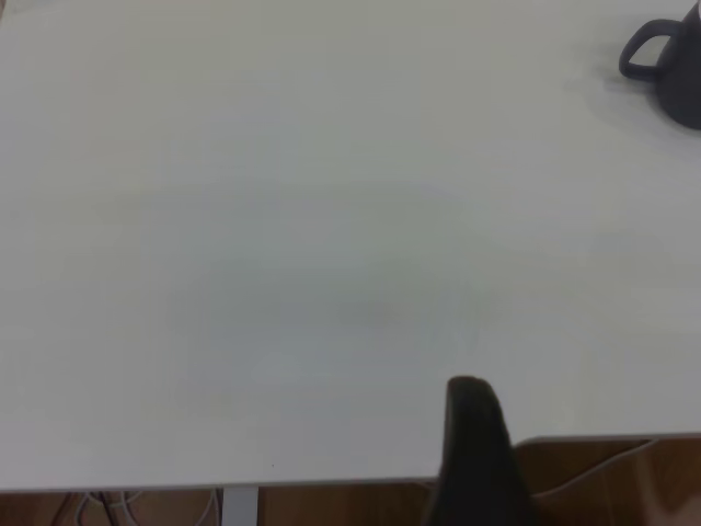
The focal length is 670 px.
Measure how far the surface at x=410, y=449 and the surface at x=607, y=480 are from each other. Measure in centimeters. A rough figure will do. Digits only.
95

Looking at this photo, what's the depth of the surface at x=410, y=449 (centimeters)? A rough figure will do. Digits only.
46

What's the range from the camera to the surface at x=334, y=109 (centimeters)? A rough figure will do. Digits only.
59

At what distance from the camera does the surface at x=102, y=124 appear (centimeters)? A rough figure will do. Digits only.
59

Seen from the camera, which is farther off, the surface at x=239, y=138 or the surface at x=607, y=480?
surface at x=607, y=480

